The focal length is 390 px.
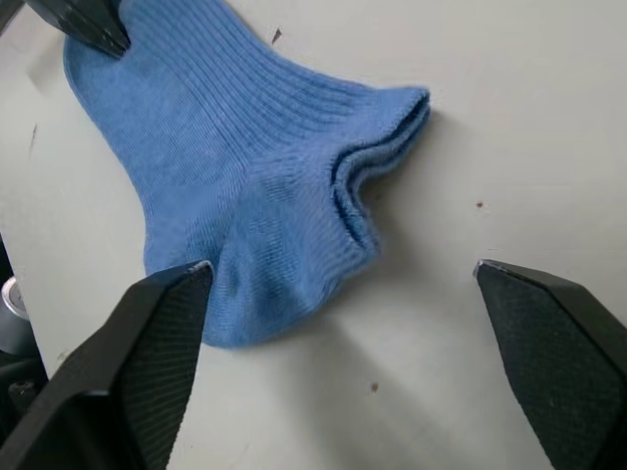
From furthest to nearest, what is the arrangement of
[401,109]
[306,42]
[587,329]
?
[306,42] > [401,109] > [587,329]

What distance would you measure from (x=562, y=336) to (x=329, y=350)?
0.066 m

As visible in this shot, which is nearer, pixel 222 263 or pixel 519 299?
pixel 519 299

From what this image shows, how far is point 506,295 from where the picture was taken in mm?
87

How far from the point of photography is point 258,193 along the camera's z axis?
12.1 centimetres

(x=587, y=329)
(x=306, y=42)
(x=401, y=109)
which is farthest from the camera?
(x=306, y=42)

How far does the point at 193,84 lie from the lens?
160 mm

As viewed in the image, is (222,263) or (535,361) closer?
(535,361)

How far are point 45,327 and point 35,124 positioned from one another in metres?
0.138

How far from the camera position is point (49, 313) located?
0.189m

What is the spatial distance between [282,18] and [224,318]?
0.425 ft

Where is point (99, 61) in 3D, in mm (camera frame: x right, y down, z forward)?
(-107, -87, 194)

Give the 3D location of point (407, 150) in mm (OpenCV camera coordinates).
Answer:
(27, -24, 111)

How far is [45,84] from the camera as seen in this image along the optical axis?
0.829ft

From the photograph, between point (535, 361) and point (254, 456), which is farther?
point (254, 456)

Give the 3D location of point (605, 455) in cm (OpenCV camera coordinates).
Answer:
(4.5, 3.4, 6.0)

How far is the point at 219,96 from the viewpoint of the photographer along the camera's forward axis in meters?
0.149

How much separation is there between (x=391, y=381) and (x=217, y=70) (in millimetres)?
128

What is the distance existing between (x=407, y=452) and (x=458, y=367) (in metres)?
0.026

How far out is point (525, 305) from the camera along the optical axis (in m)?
0.079

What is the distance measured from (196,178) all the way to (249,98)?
35mm

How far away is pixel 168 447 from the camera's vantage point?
2.81 inches

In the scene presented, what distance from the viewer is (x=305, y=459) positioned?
4.46 inches
